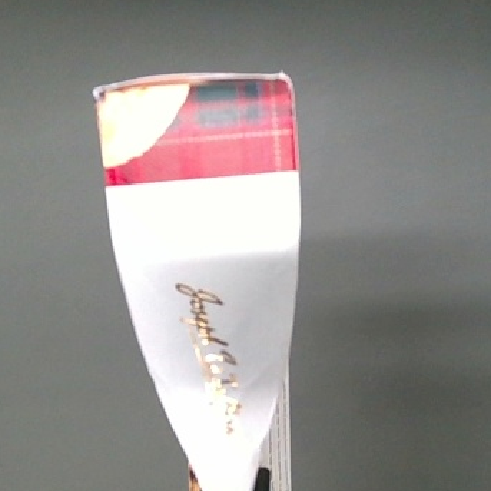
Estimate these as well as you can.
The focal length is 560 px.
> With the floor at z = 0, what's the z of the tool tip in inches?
The tool tip's height over the floor is 13.8 inches.
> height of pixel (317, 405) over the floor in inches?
Pixel (317, 405) is 0.0 inches above the floor.
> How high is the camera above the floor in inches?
The lens's height over the floor is 19.6 inches.
